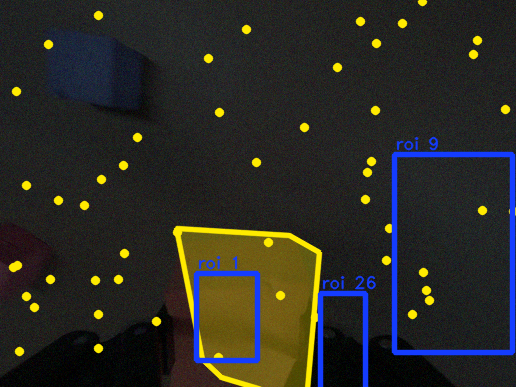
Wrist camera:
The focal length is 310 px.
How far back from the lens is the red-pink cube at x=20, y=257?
I'd say 349 mm.
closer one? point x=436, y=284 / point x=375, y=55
It looks like point x=375, y=55 is nearer.
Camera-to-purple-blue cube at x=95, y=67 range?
It's 277 mm away.
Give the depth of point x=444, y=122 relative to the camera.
Somewhere near 318 mm.
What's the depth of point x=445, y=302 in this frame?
Maybe 363 mm.
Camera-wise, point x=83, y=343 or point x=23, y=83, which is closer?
Should be point x=83, y=343.
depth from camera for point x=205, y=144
Its depth is about 343 mm.
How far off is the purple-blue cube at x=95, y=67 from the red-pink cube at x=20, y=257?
Straight line: 233 mm.
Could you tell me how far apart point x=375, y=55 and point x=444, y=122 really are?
I get 99 mm.
